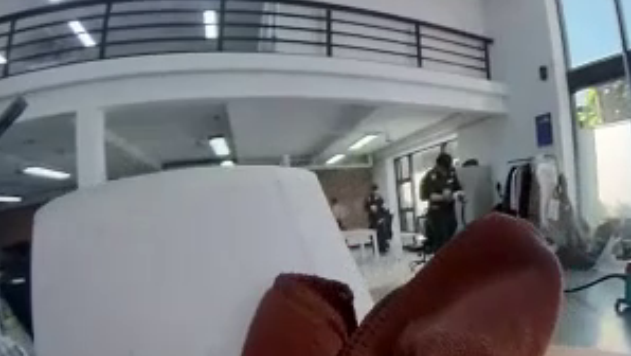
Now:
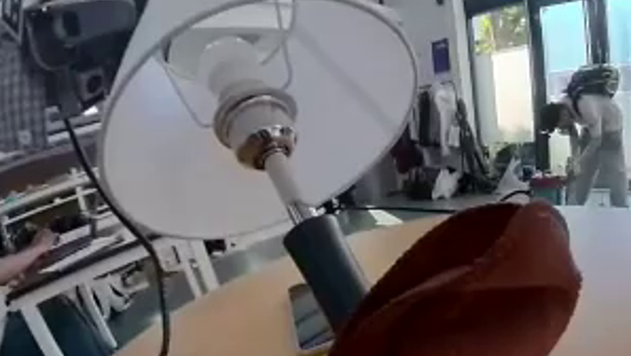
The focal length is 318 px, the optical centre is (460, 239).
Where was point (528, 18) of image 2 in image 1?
[630, 92]
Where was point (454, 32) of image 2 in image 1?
[557, 107]
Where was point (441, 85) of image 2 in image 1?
[543, 159]
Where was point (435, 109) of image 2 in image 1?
[536, 181]
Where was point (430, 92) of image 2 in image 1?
[532, 164]
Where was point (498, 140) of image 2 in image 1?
[599, 216]
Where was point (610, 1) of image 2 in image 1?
out of view
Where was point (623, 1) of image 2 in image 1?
out of view
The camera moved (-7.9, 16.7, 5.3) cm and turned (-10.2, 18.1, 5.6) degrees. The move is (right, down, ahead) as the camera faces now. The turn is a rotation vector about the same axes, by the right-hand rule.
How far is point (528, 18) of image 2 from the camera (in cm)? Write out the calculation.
In image 1: (630, 92)
Lens distortion: too large to triangulate
Depth by eye ≈ 325.8 cm
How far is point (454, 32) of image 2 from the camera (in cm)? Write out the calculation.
In image 1: (557, 107)
Lens distortion: too large to triangulate
Depth by eye ≈ 356.9 cm
